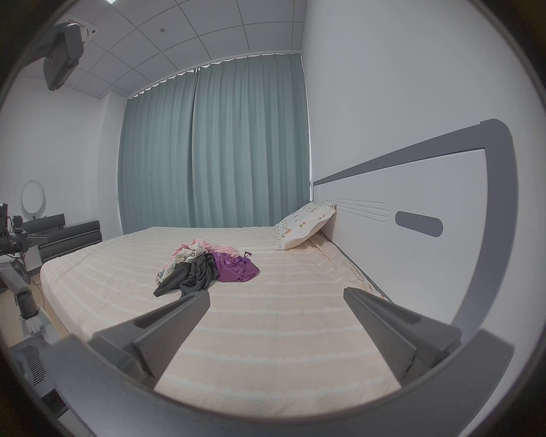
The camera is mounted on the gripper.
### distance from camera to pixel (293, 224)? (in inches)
39.4 inches or so.

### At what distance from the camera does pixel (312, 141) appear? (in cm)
Pixel (312, 141) sits about 149.2 centimetres away.

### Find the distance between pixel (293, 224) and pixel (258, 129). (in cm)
About 139.6 centimetres.

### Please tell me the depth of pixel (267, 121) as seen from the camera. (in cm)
I'd estimate 167.0 centimetres.

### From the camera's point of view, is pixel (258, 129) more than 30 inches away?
Yes

